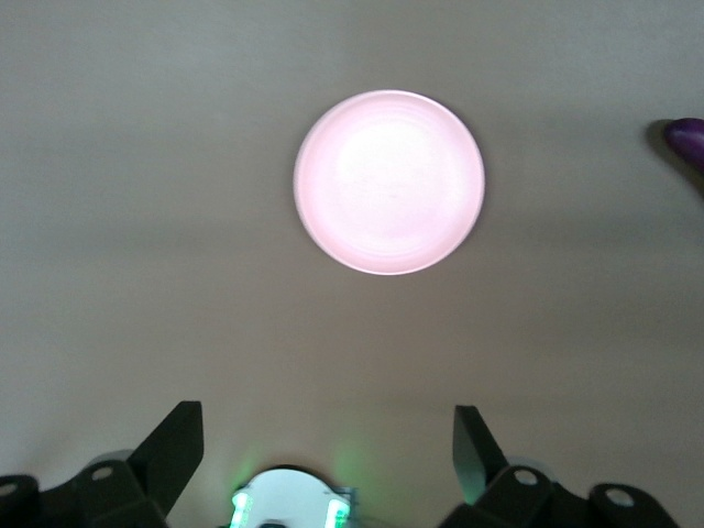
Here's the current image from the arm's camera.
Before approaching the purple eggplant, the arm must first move 0.319 m to the right and 0.167 m up.
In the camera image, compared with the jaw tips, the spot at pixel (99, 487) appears lower.
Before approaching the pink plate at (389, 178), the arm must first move 0.047 m to the right and 0.134 m up.
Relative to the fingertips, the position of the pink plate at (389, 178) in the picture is higher.
